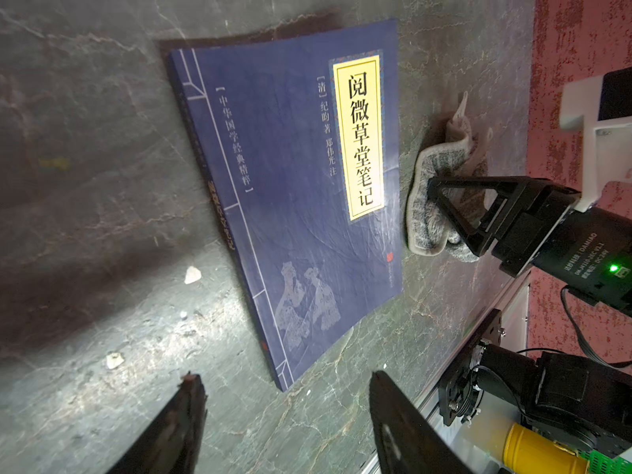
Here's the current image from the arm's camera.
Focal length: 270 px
> Determine which of the grey cloth at (450,158) and the book is farther from the gripper's fingertips and name it.
The grey cloth
> In the image, does the yellow title label appear to the left of the gripper?
No
> Regarding the picture, is the yellow title label down or up from the grey cloth at (450,158)?
Up
> To reach where the grey cloth at (450,158) sits, must the yellow title label move closer to the camera or farther from the camera?
Farther
